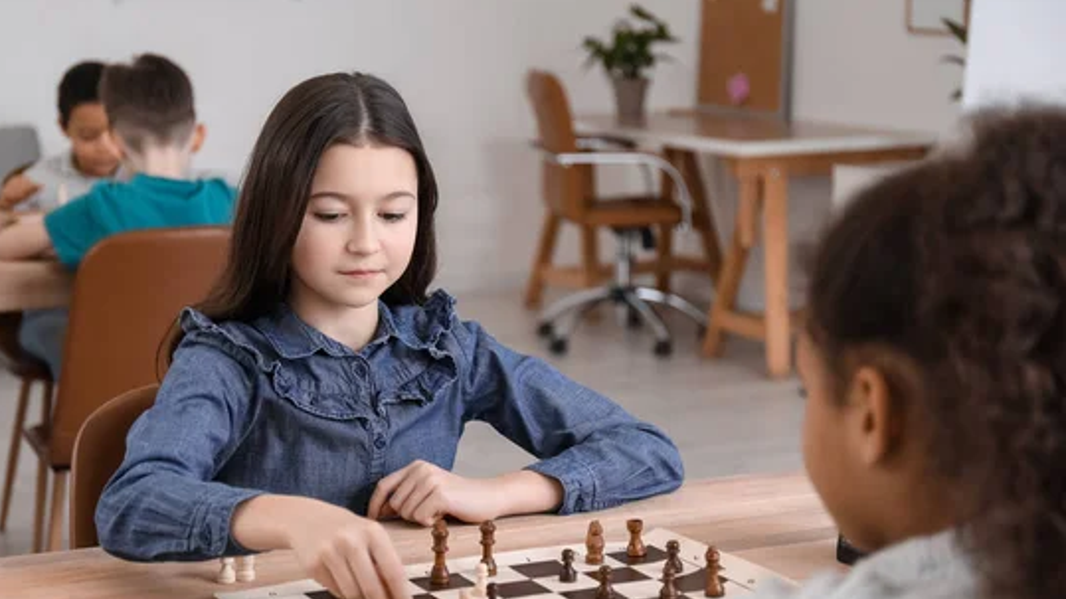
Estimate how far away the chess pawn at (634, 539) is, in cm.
156.2
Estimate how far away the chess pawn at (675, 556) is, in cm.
149.3
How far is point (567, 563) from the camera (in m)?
1.49
